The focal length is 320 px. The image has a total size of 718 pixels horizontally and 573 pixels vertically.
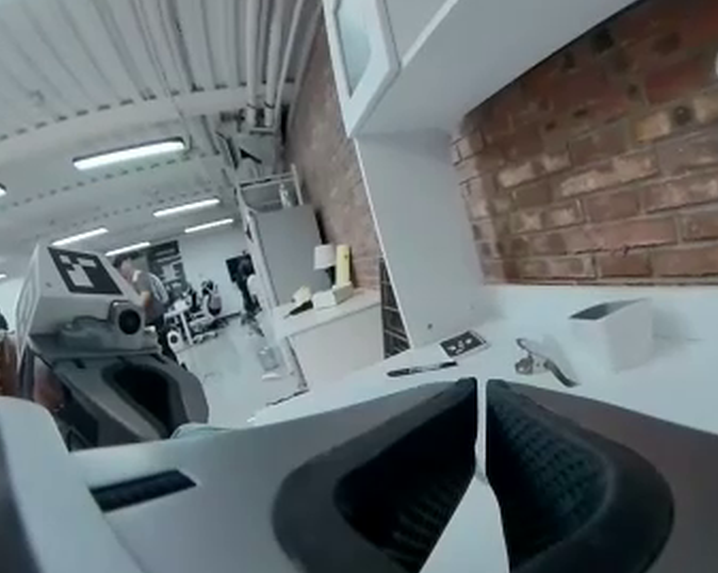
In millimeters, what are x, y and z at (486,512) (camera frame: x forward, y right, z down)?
(261, 99, 214)

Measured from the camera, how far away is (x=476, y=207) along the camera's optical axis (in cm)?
83.5

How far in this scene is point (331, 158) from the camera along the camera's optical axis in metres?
2.180

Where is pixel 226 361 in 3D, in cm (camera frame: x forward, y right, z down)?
(463.1, -180.8, 101.3)

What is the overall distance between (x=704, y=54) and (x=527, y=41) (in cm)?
27.3

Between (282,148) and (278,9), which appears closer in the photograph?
(278,9)

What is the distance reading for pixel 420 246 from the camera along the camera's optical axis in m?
0.752

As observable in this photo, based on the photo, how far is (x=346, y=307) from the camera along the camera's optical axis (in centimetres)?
172.3

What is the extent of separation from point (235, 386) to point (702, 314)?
3854 millimetres

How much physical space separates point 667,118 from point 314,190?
2.862 metres

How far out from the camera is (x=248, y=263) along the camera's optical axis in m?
4.703

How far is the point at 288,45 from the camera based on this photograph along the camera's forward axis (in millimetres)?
2014

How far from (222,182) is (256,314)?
1854mm

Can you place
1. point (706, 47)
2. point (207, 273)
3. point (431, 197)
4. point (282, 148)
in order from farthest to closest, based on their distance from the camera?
point (207, 273), point (282, 148), point (431, 197), point (706, 47)

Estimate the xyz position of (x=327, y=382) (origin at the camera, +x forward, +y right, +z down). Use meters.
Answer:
(1.618, -0.162, 0.455)

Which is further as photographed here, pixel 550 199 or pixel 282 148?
pixel 282 148

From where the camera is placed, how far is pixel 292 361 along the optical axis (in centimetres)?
301.8

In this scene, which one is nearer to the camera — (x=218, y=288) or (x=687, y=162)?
(x=687, y=162)

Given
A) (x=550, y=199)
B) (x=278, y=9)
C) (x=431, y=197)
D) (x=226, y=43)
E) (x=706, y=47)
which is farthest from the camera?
(x=226, y=43)

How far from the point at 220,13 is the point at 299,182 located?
176.0cm

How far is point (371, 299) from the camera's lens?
1.748 meters

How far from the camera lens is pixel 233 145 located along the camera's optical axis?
3.970 meters

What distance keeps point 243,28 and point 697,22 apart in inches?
119.99
